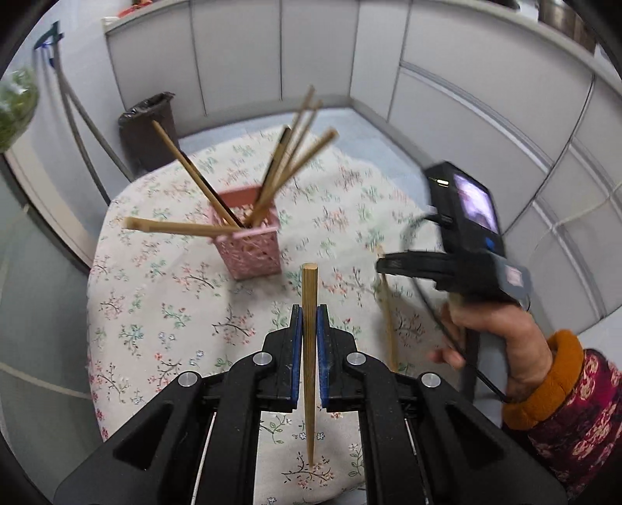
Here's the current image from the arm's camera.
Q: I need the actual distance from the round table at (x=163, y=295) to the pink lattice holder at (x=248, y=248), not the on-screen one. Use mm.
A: 159
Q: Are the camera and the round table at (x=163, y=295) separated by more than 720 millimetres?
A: No
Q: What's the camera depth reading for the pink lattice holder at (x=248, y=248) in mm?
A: 265
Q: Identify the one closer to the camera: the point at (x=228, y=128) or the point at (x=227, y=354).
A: point at (x=227, y=354)
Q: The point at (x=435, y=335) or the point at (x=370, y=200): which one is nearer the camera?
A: point at (x=435, y=335)
